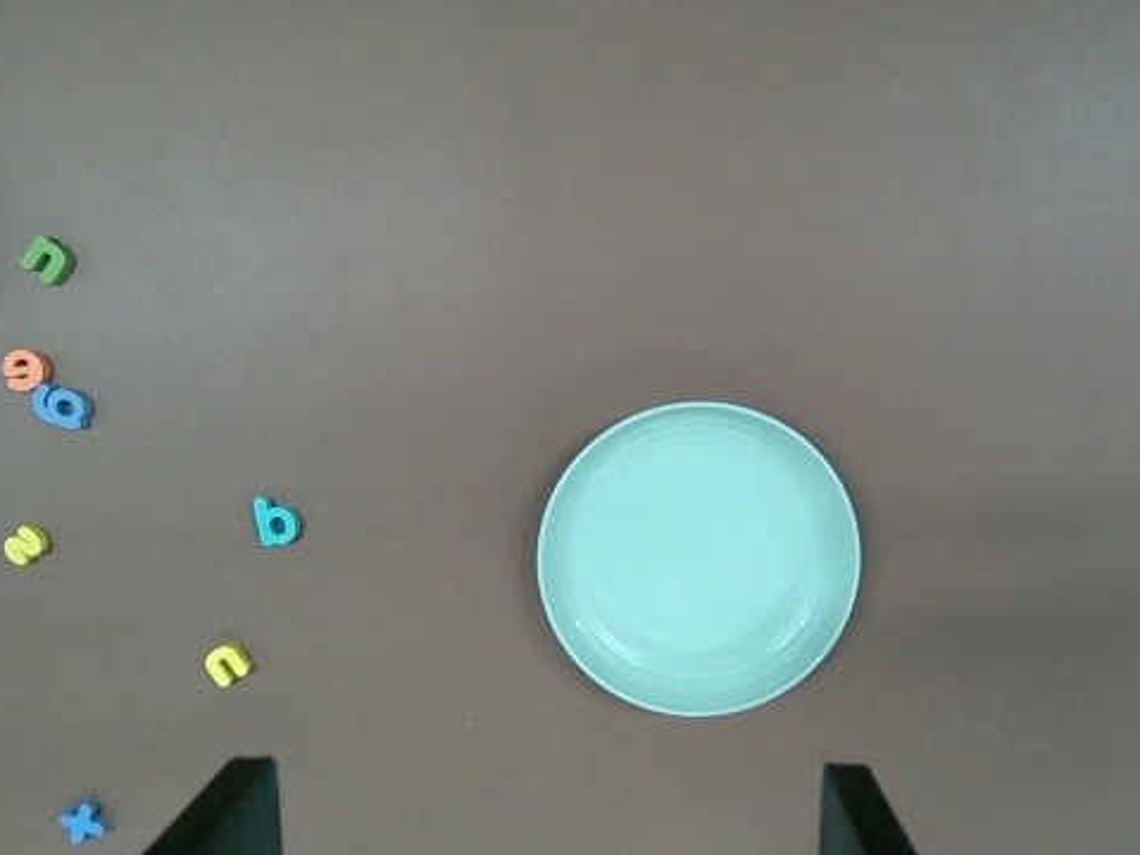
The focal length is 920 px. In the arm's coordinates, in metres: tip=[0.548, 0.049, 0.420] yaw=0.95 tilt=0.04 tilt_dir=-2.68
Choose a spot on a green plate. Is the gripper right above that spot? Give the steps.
Green plate: at (698, 556)
Where the gripper would land: (617, 478)
Gap right in the image ≈ 0.051 m
Gap up in the image ≈ -0.051 m
Image right, in the arm's axes = (cos(yaw), sin(yaw)) = (cos(0.95), sin(0.95)) = (0.582, 0.813)
Image up, in the arm's axes = (-sin(yaw), cos(yaw)) = (-0.813, 0.582)
Move = gap right * image right + gap up * image up = 0.051 * (0.582, 0.813) + (-0.051) * (-0.813, 0.582) = (0.071, 0.012) m
Target = tip + move = (0.548, 0.049) + (0.071, 0.012) = (0.619, 0.061) m
Distance to move = sqrt(0.071^2 + 0.012^2) = 0.072 m
Lined up (within 0.02 m)? 0.072 >= 0.02, so no
